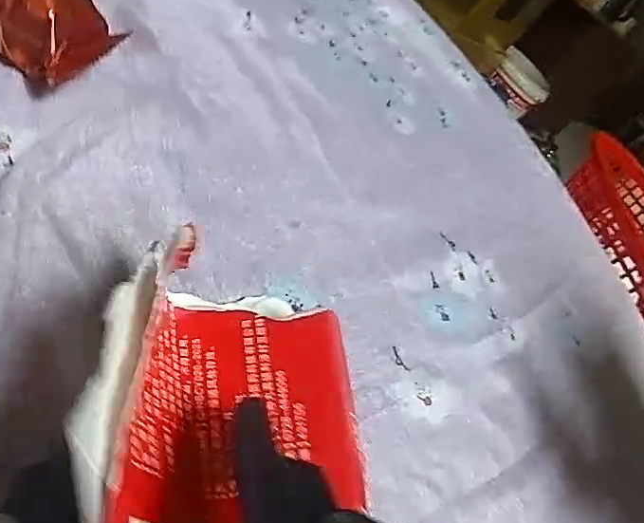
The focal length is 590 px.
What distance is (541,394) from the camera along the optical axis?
0.236 meters

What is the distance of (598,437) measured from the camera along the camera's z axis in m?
0.249

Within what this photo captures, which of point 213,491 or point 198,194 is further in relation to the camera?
point 198,194

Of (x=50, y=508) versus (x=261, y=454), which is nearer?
(x=50, y=508)

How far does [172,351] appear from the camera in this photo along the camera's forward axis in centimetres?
12.6

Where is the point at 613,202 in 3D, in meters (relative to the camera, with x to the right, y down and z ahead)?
(0.216, -0.041, 0.388)

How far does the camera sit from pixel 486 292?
0.818ft

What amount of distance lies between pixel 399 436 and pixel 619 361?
19.3cm

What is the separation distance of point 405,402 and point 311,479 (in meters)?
0.094

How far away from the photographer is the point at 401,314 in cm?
20.7

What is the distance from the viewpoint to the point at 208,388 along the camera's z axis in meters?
0.124

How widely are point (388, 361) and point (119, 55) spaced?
144 millimetres

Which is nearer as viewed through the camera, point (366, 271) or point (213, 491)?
point (213, 491)

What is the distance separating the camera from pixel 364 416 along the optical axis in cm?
17.1

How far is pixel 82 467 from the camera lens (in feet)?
0.275

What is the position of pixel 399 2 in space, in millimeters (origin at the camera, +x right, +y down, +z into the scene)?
(68, -194, 415)

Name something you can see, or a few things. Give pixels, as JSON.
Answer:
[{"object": "torn red wrapper", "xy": [232, 440]}]

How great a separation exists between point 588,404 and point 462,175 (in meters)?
0.132
